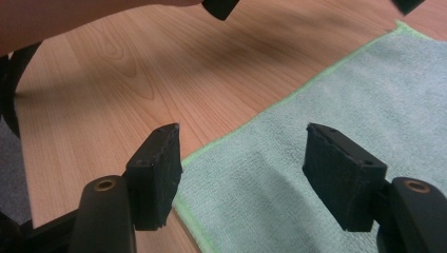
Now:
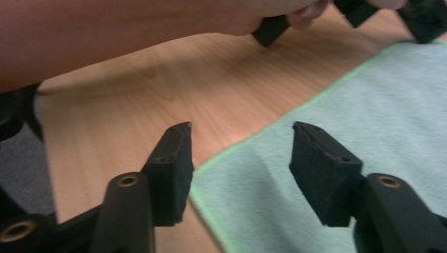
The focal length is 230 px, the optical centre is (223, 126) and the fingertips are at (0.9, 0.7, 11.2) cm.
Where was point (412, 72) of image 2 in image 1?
[389, 67]
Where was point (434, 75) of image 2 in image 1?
[410, 69]
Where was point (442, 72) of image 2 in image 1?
[415, 66]
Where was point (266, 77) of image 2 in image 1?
[245, 74]
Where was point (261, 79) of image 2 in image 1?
[241, 76]
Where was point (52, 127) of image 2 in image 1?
[29, 127]
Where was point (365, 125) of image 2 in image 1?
[341, 120]
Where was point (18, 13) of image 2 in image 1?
out of view
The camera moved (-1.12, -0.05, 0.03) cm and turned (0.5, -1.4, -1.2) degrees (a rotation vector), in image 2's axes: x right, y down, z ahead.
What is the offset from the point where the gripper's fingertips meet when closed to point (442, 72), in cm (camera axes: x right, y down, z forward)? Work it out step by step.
Match in image 1: (415, 66)
Lens distortion: small
Corrected for the turn = (415, 66) rotated by (-0.5, 1.4, 1.2) degrees = (426, 71)
Shift in x = 426 - 442 = -16 px
Pixels from centre = 426 - 223 = 203 px
Depth = (focal length * move right - pixels from centre * move ahead) / shift = (230 * (-1.12) - 203 * 0.03) / (-16) = (-257.6 - 6.09) / (-16) = -263.69 / (-16) = 16.5 cm
Right of the camera ≈ 15.9 cm
Down from the camera ≈ -3.9 cm
Offset = (right, down, depth) - fingertips = (15.9, -3.9, 16.5) - (0.9, 0.7, 11.2) = (15.0, -4.6, 5.3) cm
Between the fingers? no
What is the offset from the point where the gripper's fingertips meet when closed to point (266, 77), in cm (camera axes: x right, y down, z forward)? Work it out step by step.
Match in image 1: (245, 74)
Lens distortion: small
Corrected for the turn = (245, 74) rotated by (-0.5, 1.4, 1.2) degrees = (252, 76)
Shift in x = 252 - 266 = -14 px
Pixels from centre = 252 - 223 = 29 px
Depth = (focal length * move right - pixels from centre * move ahead) / shift = (230 * (-1.12) - 29 * 0.03) / (-14) = (-257.6 - 0.87) / (-14) = -258.47 / (-14) = 18.5 cm
Right of the camera = (x - centre x) * depth / focal length = (266 - 223) * 18.5 / 230 = 3.5 cm
Down from the camera = (y - centre y) * depth / focal length = (77 - 126) * 18.5 / 230 = -3.9 cm
Offset = (right, down, depth) - fingertips = (3.5, -3.9, 18.5) - (0.9, 0.7, 11.2) = (2.6, -4.6, 7.3) cm
Between the fingers? no
